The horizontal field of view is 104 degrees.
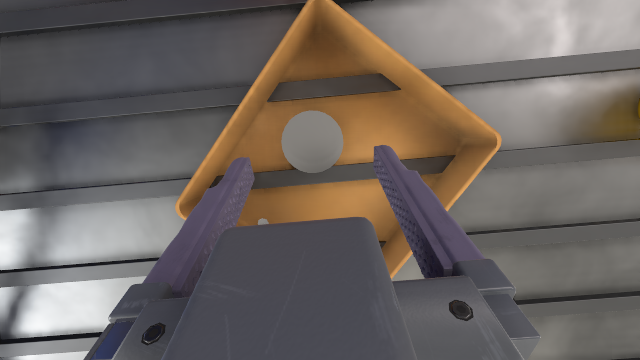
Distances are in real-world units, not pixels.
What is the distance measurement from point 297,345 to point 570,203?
333 millimetres

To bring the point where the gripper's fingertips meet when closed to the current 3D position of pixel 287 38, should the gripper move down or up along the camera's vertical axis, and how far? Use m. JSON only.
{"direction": "up", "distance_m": 0.091}

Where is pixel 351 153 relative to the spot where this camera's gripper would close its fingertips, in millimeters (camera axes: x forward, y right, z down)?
(71, 35, -14)

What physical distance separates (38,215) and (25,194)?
25 millimetres

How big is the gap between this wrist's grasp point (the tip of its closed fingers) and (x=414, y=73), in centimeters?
10.2

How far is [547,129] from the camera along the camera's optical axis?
0.783 feet

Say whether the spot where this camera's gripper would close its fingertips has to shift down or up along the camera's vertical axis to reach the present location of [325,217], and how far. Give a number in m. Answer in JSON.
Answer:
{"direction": "down", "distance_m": 0.049}

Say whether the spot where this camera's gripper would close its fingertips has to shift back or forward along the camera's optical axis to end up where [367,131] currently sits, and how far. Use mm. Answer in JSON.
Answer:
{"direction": "forward", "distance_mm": 68}

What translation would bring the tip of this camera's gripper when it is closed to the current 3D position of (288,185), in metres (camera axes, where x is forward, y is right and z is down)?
(0.072, -0.025, 0.017)

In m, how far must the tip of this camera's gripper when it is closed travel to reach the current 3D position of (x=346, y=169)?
0.075

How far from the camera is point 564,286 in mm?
262

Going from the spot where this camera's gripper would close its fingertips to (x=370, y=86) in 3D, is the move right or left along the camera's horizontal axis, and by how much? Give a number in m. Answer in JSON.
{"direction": "right", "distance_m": 0.050}

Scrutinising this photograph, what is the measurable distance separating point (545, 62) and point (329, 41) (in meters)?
0.192

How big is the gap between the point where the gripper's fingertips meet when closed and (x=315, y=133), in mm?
23

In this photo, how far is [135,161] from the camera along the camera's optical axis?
245 millimetres

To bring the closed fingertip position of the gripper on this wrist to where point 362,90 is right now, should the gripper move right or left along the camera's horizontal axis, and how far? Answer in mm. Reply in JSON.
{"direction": "right", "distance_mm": 43}

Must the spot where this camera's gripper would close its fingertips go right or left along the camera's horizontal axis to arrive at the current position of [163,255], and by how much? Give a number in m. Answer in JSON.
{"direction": "left", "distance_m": 0.052}

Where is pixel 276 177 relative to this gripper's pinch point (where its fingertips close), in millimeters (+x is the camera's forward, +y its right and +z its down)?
(71, -36, 9)

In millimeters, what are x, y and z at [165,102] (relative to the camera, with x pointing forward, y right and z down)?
(229, -141, -71)

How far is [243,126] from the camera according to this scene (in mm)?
217
